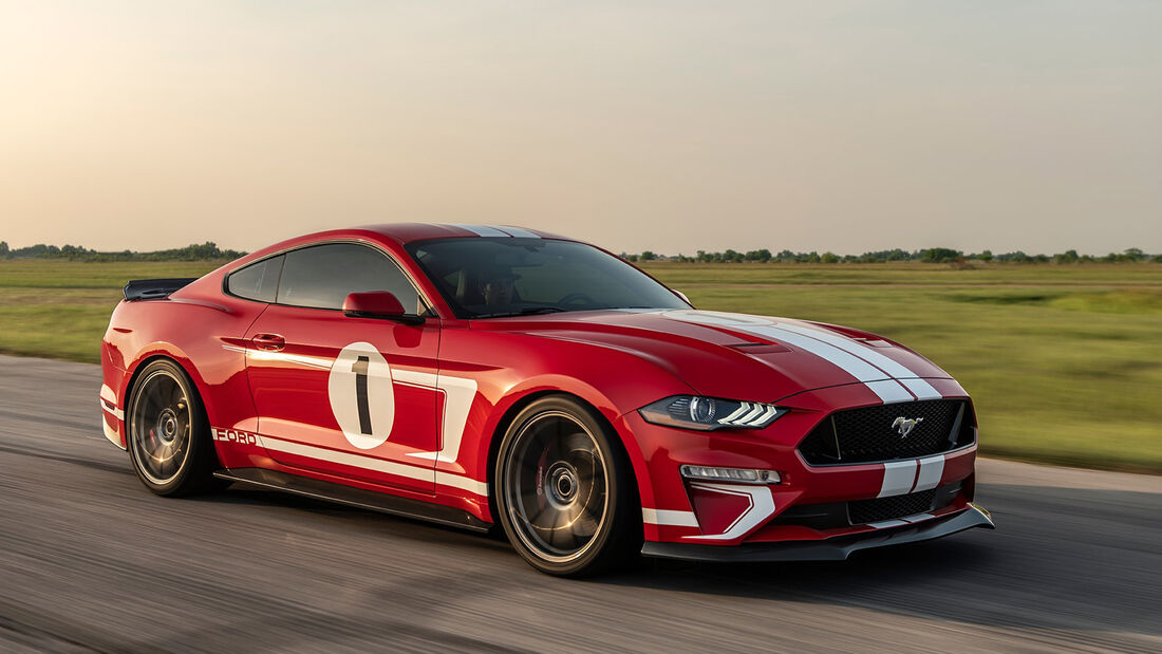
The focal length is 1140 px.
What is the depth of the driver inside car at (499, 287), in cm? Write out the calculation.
Endpoints: (482, 295), (519, 295)
True size ~ 16.8 cm
Size in pixels = 519 - 482 = 37 px
Depth = focal length * true size / size in pixels = 1140 * 16.8 / 37 = 517.6 cm
